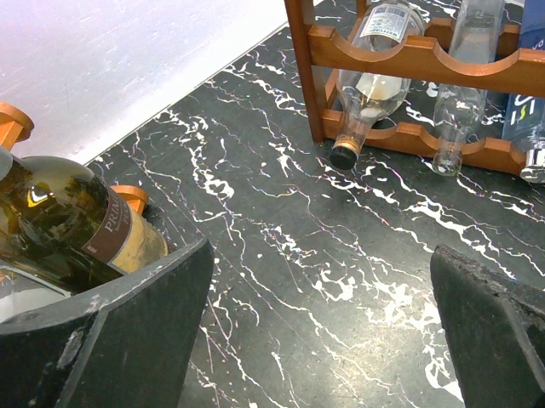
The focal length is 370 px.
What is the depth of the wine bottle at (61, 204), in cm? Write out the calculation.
Physical span ≈ 7.2 cm
Endpoints: (28, 272), (81, 165)
Span in the image = √((81 − 28)² + (272 − 165)²) = 119 px
Distance = focal length × physical span ÷ span in the image = 370 × 7.2 ÷ 119 = 22.4 cm
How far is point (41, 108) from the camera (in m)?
0.453
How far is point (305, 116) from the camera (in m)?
0.502
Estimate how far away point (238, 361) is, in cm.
34.7
